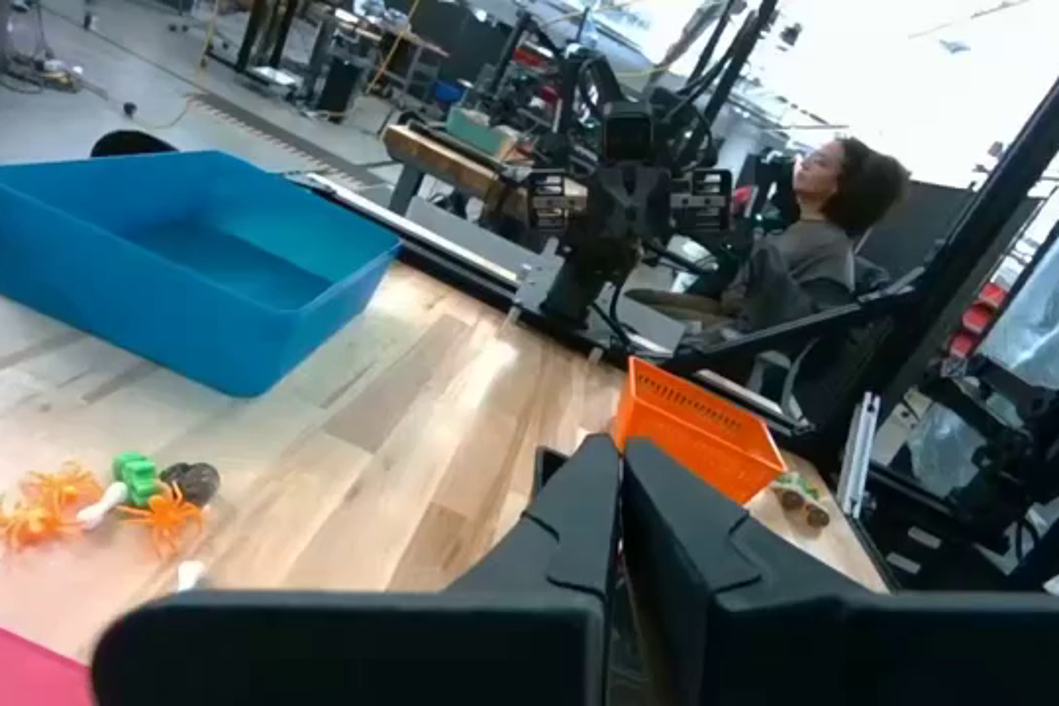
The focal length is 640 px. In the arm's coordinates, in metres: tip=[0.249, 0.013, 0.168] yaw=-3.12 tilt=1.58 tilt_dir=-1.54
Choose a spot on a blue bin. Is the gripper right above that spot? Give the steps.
Blue bin: at (195, 287)
Where the gripper would land: below the picture
Error right in the picture ≈ -0.193 m
Error up in the picture ≈ 0.260 m
Picture right, in the arm's axes = (cos(yaw), sin(yaw)) = (cos(-3.12), sin(-3.12)) = (-1.000, -0.022)
Picture up, in the arm's axes = (-sin(yaw), cos(yaw)) = (0.022, -1.000)
Move = error right × picture right + error up × picture up = -0.193 × (-1.000, -0.022) + 0.260 × (0.022, -1.000) = (0.199, -0.256) m
Target = tip + move = (0.249, 0.013) + (0.199, -0.256) = (0.448, -0.243) m
Length of the move = √(0.199² + (-0.256)²) = 0.324 m
Lined up (within 0.02 m)? 0.324 ≥ 0.02, so no
